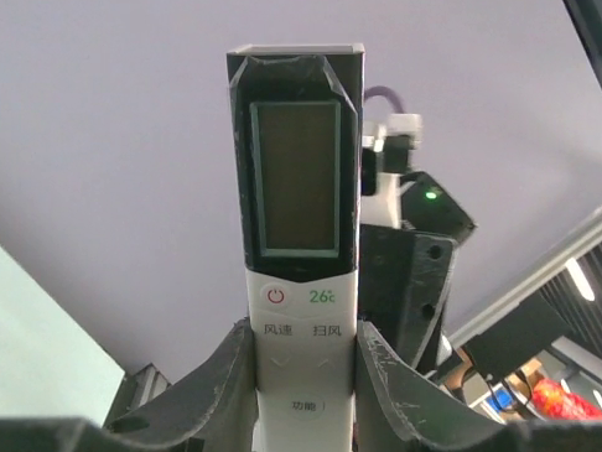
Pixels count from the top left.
What's the camera's distance to the spot at pixel <56, 342>? Answer in mm. Roughly is fine.
625 millimeters
Which is closest to the camera between the spot at pixel <558, 409> and the spot at pixel <496, 254>?
The spot at pixel <496, 254>
Please give distance of the spot at pixel <73, 141> from the spot at pixel <558, 409>. Answer in mm. Roughly is fine.
4618 millimeters
Please identify which of the spot at pixel <198, 112> and the spot at pixel <144, 410> is nearest the camera.
The spot at pixel <144, 410>
Estimate the camera's range to the spot at pixel <73, 141>. Answer in mm. Roughly is fine.
726 millimeters
